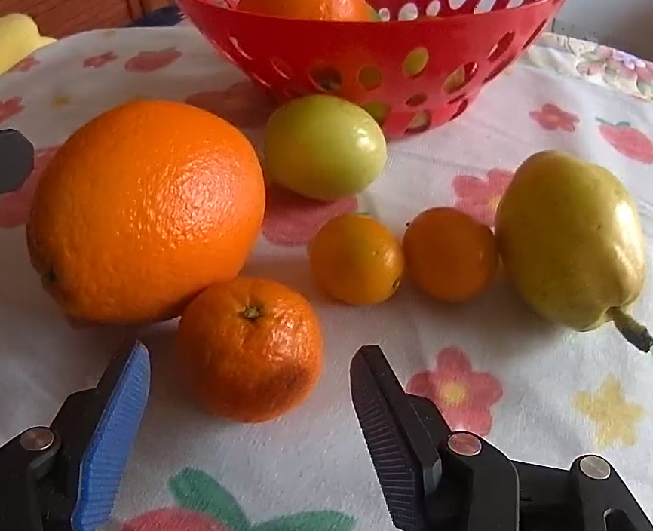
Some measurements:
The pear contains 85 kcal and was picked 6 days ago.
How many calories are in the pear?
85 kcal
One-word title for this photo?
Fruit
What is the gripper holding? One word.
Nothing
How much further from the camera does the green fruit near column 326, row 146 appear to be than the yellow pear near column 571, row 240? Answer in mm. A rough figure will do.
Roughly 48 mm farther from the camera.
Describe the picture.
Several oranges and other fruits, including a pear, lie on a floral tablecloth in front of a red basket, with black gripper jaws in the foreground.
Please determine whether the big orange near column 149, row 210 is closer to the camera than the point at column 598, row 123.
yes
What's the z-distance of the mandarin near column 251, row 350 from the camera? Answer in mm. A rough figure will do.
Around 125 mm.
